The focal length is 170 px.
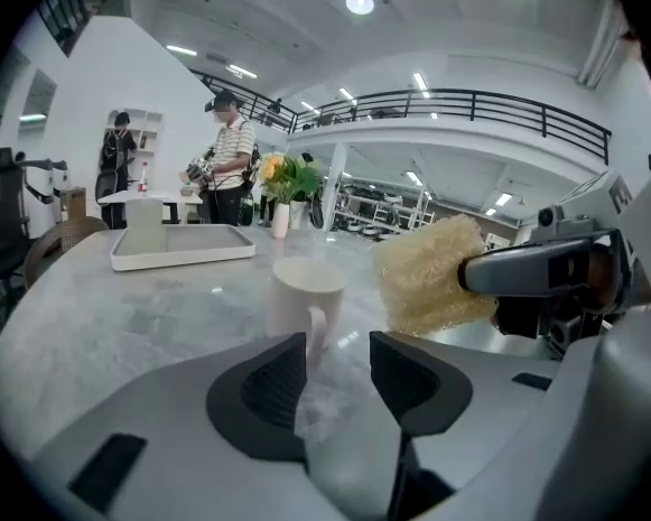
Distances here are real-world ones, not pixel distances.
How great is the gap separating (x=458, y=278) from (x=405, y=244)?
0.147 feet

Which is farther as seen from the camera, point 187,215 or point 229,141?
point 187,215

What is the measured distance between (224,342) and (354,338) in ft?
0.549

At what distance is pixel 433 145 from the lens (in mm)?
2273

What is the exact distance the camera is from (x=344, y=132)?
3.414m

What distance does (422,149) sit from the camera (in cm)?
258.9

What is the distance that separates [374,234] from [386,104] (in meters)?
3.079

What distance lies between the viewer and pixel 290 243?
0.586m

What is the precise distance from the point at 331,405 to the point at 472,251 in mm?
181

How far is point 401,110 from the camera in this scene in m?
2.682

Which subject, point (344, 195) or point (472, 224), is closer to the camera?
point (472, 224)

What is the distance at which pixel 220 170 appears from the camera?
1.085m

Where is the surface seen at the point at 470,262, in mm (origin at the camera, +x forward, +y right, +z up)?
(90, 95, -2)

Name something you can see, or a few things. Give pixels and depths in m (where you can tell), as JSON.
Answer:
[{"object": "sponge", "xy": [434, 276], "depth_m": 0.101}, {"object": "cup", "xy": [305, 297]}]

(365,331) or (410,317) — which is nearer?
(410,317)

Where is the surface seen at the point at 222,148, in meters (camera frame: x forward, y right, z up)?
(1.082, -0.830, 0.871)

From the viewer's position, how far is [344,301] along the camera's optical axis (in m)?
0.316

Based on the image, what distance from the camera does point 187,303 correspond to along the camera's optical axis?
209 millimetres
